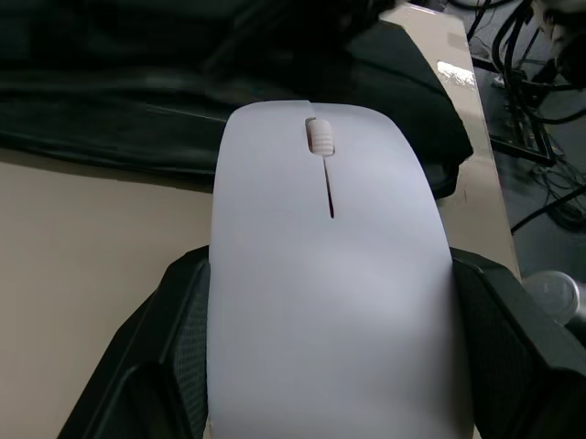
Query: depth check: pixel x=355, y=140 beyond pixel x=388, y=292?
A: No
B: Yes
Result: B: Yes
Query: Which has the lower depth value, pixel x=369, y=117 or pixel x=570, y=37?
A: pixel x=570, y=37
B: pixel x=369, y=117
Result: B: pixel x=369, y=117
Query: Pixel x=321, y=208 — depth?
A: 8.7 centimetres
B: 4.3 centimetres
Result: A: 8.7 centimetres
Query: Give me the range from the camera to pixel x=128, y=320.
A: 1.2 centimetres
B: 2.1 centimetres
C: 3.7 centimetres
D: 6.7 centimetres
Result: D: 6.7 centimetres
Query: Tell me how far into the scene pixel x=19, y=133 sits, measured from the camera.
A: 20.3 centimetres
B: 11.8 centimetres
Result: A: 20.3 centimetres
